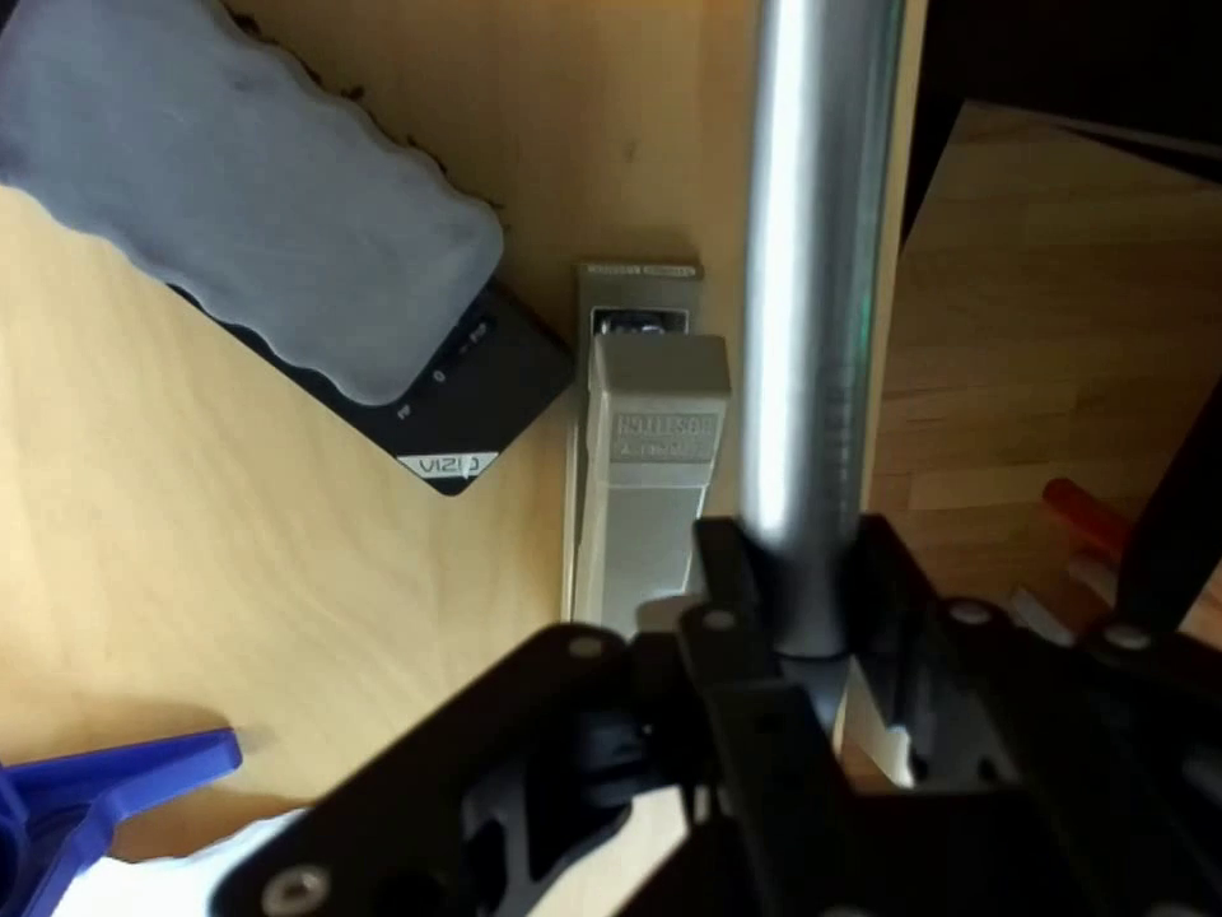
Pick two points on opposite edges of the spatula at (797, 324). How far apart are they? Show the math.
Actual size ≈ 1.9 cm
Edges: (745, 321), (870, 329)
Apparent size = √((870 - 745)² + (329 - 321)²) = 125 px
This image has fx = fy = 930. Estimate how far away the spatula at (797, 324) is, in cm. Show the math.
Distance = focal length · actual size / apparent size = 930 · 1.9 / 125 = 14.1 cm
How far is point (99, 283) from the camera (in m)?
0.254
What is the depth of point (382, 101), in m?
0.240
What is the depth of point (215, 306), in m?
0.218
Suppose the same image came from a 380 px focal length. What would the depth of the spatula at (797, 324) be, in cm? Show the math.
Distance = focal length · actual size / apparent size = 380 · 1.9 / 125 = 5.8 cm
